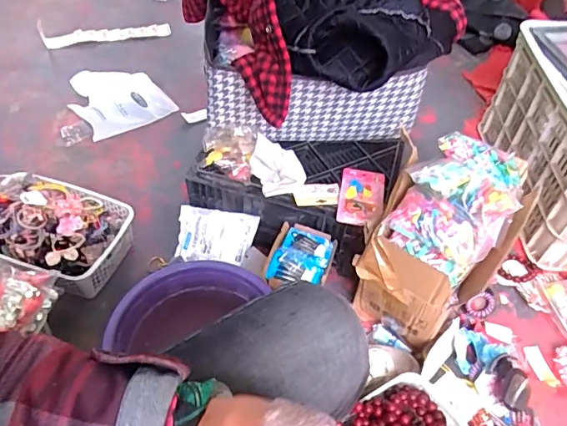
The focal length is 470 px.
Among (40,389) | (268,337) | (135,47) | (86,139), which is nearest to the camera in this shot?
(40,389)

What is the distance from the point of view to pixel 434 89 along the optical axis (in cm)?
145.0

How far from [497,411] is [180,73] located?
3.959ft

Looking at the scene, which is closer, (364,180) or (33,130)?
(364,180)

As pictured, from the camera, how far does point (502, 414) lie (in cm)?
80.2

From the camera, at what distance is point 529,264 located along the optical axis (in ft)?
3.38

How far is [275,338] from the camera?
0.39 m

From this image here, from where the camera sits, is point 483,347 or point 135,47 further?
point 135,47

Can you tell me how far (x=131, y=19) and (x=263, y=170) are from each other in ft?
3.92

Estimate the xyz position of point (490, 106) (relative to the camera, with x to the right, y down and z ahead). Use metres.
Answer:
(0.556, -0.285, 1.268)

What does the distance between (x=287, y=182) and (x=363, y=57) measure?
253 mm

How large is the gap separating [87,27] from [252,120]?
105.1 cm

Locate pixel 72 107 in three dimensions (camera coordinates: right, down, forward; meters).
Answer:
(-0.570, -0.285, 1.275)

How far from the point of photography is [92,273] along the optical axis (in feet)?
2.86

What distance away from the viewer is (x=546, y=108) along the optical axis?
0.98 m

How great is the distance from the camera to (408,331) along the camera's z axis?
2.769 ft

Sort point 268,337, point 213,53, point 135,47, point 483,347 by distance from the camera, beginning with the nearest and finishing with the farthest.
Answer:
point 268,337, point 483,347, point 213,53, point 135,47

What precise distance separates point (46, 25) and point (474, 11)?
1.48 metres

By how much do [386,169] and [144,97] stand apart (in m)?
0.74

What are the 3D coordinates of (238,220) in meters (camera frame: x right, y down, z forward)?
(-0.087, 0.014, 0.923)

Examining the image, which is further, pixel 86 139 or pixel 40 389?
pixel 86 139

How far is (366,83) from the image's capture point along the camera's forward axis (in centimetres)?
76.5

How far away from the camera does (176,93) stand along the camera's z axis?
1.47 m
